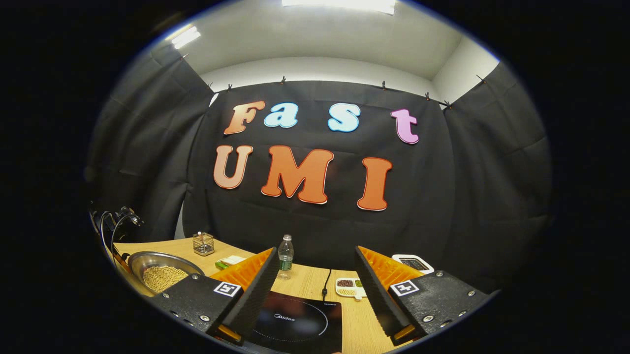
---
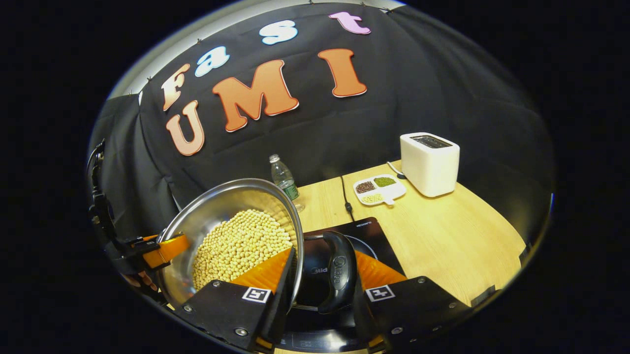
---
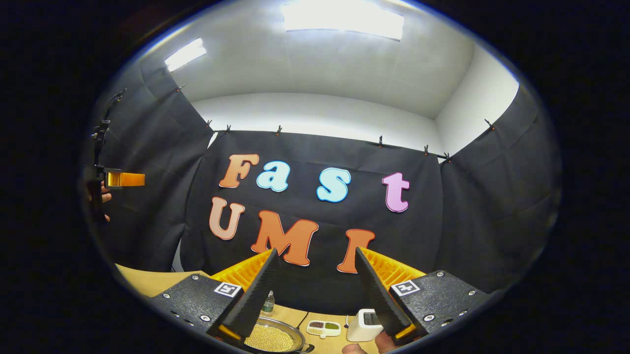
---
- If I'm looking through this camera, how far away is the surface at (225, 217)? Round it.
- 0.84 metres.
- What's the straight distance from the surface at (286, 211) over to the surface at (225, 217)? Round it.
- 0.41 metres.
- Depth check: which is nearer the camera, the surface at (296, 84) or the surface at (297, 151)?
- The surface at (297, 151).
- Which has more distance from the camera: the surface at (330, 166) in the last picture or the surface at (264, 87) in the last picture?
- The surface at (264, 87) in the last picture.
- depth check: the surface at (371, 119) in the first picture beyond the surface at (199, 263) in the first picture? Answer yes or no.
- Yes.
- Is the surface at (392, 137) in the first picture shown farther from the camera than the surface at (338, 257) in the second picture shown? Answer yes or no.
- Yes.
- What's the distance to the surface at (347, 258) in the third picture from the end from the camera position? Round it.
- 0.72 metres.
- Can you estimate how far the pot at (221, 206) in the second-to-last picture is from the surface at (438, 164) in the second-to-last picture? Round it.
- 0.50 metres.
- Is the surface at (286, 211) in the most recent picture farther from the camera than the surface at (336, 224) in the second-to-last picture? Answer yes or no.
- Yes.
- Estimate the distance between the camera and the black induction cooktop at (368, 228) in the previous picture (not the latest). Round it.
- 0.32 metres.
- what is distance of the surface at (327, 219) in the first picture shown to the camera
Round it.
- 0.76 metres.
